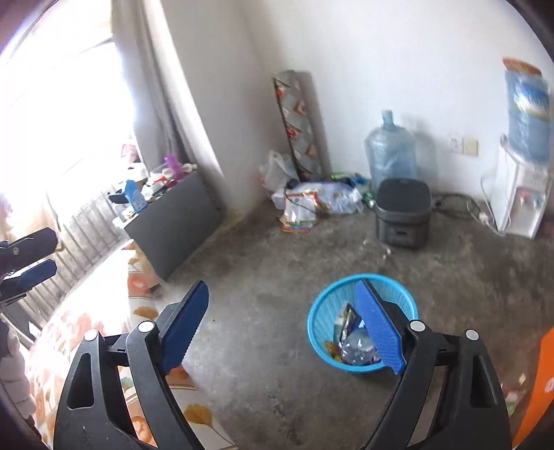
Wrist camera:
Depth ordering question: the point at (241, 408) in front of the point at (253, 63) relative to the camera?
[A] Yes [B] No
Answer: A
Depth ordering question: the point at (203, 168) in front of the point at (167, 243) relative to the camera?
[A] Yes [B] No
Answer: B
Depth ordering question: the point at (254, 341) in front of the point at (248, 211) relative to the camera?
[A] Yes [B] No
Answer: A
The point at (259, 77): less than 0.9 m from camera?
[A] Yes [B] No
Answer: B
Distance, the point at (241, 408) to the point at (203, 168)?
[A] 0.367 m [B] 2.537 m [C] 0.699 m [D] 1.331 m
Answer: D
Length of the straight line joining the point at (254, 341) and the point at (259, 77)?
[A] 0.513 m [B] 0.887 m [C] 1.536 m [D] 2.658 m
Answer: C
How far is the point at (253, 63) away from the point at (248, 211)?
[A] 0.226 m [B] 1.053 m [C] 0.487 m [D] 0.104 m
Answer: B
